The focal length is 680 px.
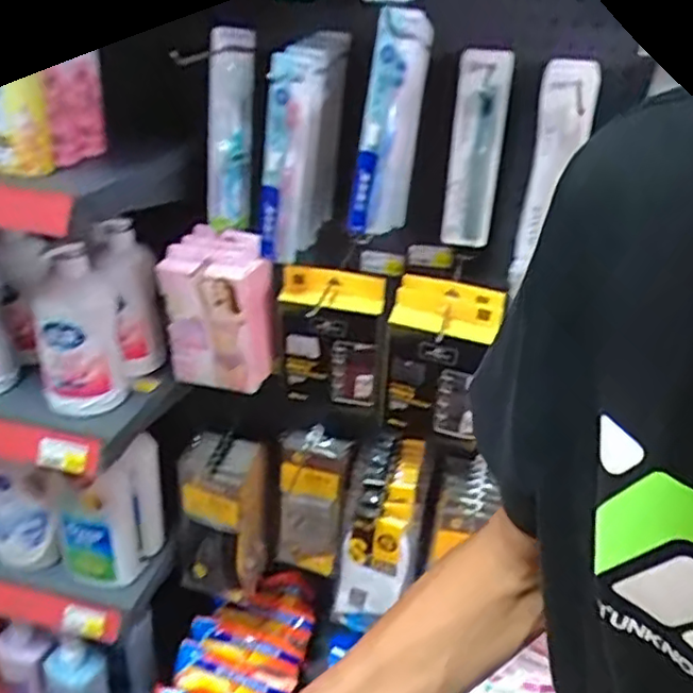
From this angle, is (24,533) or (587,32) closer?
(587,32)

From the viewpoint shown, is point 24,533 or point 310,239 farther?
point 24,533

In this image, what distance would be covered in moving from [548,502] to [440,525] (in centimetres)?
64.9

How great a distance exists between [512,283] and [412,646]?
530 millimetres

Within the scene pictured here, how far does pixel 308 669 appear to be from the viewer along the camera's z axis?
50.47 inches

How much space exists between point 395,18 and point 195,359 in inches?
19.06

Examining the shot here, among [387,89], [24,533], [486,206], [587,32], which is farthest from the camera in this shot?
[24,533]

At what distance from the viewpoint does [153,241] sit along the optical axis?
91.1 cm

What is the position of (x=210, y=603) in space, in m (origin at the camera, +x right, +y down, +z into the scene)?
(-0.256, 0.485, 1.277)

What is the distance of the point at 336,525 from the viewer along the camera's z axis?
1029mm

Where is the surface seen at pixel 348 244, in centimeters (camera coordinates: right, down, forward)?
(0.2, -14.4, 96.3)

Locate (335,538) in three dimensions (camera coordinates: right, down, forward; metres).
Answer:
(-0.017, 0.293, 1.033)

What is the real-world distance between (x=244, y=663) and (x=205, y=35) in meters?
0.99

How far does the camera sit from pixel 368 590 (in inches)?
39.69

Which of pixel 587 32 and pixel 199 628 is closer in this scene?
pixel 587 32

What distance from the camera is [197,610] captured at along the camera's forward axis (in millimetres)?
1261

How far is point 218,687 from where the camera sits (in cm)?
113.3

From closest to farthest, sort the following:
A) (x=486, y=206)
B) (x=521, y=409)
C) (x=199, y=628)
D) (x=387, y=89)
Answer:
1. (x=521, y=409)
2. (x=387, y=89)
3. (x=486, y=206)
4. (x=199, y=628)

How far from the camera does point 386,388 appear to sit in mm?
893

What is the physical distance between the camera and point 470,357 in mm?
817

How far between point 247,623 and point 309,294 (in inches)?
27.90

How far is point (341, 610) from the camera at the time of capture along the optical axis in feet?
3.42

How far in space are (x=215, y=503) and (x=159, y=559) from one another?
0.14 metres
